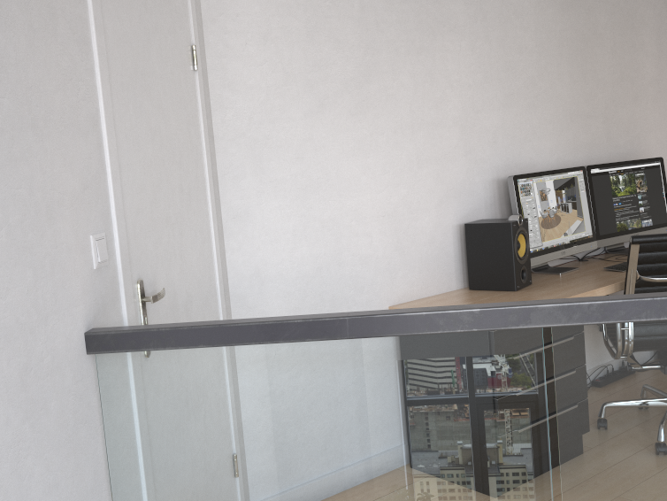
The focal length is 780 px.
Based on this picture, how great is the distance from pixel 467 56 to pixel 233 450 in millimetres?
2690

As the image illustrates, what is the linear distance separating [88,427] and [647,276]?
269cm

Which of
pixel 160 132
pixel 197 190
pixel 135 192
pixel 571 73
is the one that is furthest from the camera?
pixel 571 73

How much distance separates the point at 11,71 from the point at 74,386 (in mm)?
667

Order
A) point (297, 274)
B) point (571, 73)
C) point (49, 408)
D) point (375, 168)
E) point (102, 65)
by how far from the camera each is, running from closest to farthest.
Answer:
point (49, 408) < point (102, 65) < point (297, 274) < point (375, 168) < point (571, 73)

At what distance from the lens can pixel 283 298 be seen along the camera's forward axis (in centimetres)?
323

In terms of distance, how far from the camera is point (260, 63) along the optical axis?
312cm

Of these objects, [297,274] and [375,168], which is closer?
[297,274]

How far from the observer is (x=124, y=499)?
1.81 metres

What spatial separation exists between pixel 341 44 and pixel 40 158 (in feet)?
6.60

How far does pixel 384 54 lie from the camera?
3531 mm

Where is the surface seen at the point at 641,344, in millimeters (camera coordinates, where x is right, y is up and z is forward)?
(640, -195, 1644)

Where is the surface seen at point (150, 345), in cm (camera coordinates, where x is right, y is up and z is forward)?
(-40, -21, 173)

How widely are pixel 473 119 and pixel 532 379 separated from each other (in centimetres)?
244

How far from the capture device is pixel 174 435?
1.78 meters

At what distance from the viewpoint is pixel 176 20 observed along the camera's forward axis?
2.61 metres

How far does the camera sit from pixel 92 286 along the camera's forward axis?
181 cm

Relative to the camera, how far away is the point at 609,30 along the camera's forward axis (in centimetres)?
465

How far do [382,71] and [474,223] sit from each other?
33.6 inches

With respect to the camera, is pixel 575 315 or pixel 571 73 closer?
pixel 575 315

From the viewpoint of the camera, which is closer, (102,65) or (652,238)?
(102,65)

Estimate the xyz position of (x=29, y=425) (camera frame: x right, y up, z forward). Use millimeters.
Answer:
(-576, -331, 1485)

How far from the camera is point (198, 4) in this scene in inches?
115
